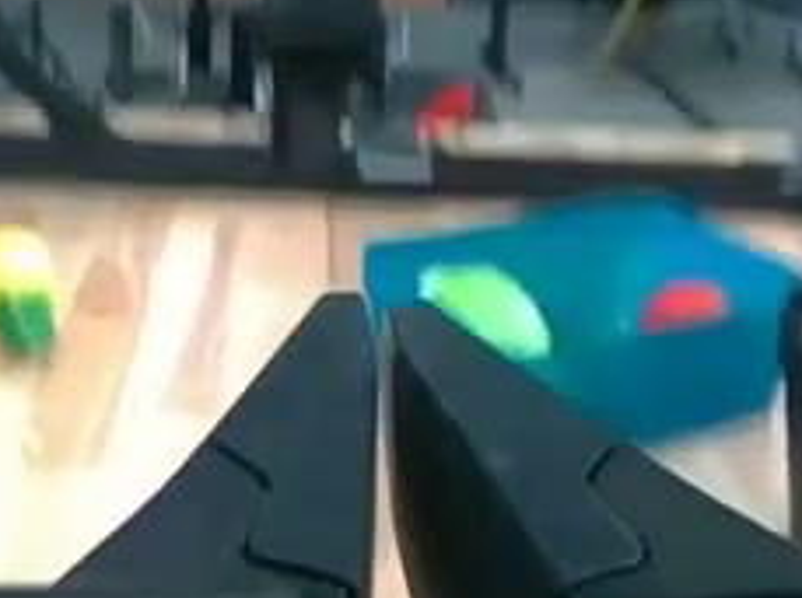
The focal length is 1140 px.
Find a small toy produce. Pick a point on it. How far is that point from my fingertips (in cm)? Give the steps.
Where the fingertips would meet: pixel (405, 341), depth ≈ 10.9 cm
Small toy produce: pixel (8, 292), depth ≈ 55.1 cm
Ahead = object depth − fingertip depth = 55.1 − 10.9 = 44.2 cm
Right of the fingertips ≈ -14.9 cm
Down from the fingertips ≈ 5.1 cm
Straight-line distance = √(ahead² + right² + down²) = √(44.2² + (-14.9)² + 5.1²) = 46.9 cm
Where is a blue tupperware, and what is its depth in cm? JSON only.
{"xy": [593, 253], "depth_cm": 60.2}
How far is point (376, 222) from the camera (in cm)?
74.2
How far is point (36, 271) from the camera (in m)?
0.565
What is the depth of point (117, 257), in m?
0.675
